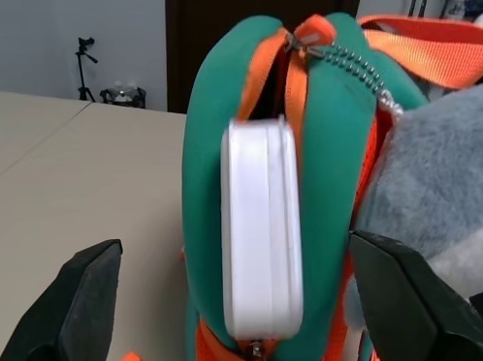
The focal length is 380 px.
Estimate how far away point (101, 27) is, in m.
2.525
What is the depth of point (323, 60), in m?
0.167
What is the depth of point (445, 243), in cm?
12.7
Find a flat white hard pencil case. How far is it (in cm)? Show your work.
Position in the image: (263, 228)
Opposite edges: (258, 121), (264, 340)
Span in the image = sqrt((264 - 258)^2 + (340 - 121)^2) = 219 px
Real span: about 8.9 cm
Depth = focal length * real span / span in the image = 380 * 8.9 / 219 = 15.4 cm
